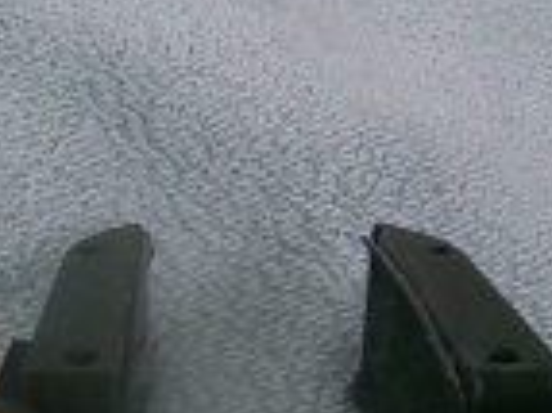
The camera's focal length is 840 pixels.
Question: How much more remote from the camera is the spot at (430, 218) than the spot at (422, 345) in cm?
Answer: Approx. 6.1 centimeters.

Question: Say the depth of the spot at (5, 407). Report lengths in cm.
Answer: Approx. 6.8 centimeters.

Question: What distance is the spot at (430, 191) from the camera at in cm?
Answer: Approx. 15.0 centimeters.

